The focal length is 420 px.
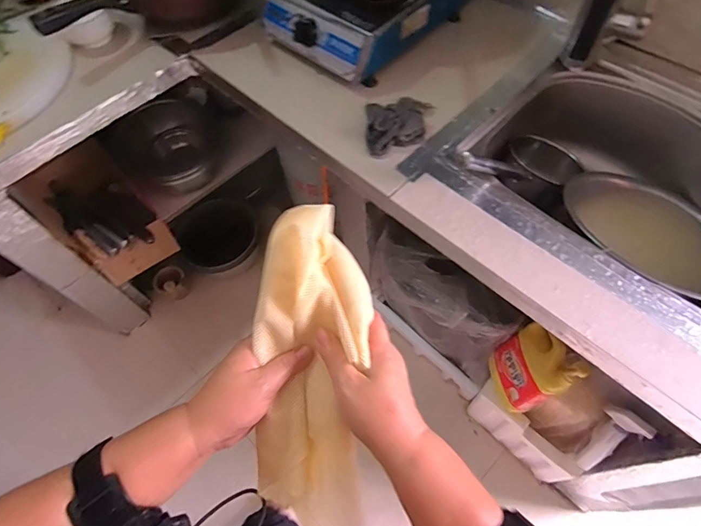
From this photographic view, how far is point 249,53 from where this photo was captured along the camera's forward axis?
36.27 inches

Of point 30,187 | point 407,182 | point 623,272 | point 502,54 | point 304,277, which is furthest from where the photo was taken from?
point 30,187

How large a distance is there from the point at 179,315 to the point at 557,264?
1.517 m

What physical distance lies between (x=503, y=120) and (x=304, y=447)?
0.681 metres

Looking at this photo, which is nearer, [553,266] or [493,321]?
[553,266]

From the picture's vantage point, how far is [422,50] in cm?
84.6

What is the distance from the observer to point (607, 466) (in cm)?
89.5

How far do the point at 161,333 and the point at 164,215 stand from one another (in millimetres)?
649

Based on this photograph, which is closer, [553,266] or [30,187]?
[553,266]

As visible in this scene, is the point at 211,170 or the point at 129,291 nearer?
the point at 211,170

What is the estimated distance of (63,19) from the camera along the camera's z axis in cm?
84.0

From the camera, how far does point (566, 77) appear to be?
2.695 ft

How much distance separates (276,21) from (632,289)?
0.807m

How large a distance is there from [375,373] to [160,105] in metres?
1.249

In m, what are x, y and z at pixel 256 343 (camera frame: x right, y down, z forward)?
(-0.079, 0.068, 0.352)

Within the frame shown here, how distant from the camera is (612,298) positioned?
58.0 cm

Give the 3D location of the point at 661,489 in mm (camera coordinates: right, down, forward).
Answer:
(571, 415, 771)

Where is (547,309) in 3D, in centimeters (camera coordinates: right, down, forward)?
(27.6, 6.5, 58.6)

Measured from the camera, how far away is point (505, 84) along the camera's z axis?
2.602 ft

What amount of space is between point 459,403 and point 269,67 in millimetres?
1046

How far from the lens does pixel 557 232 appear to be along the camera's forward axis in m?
0.639

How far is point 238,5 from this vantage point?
0.957 metres

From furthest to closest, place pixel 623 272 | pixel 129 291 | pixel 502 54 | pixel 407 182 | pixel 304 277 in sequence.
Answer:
pixel 129 291 → pixel 502 54 → pixel 407 182 → pixel 623 272 → pixel 304 277
